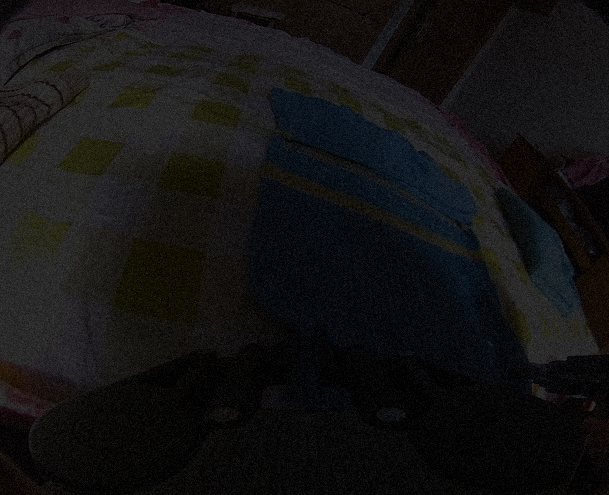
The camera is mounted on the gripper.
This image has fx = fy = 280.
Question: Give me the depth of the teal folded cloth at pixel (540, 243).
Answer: Approximately 436 mm.

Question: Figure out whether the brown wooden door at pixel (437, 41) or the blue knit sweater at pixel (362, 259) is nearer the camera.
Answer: The blue knit sweater.

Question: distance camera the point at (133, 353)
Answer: Approximately 135 mm.

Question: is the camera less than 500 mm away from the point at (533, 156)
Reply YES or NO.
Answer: NO.

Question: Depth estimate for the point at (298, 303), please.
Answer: Approximately 186 mm.

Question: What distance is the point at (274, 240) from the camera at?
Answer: Approximately 214 mm.

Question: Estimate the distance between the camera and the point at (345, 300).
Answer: Approximately 203 mm.

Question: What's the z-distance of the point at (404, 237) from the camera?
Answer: Approximately 283 mm.

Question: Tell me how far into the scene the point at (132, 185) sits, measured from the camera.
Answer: Approximately 197 mm.

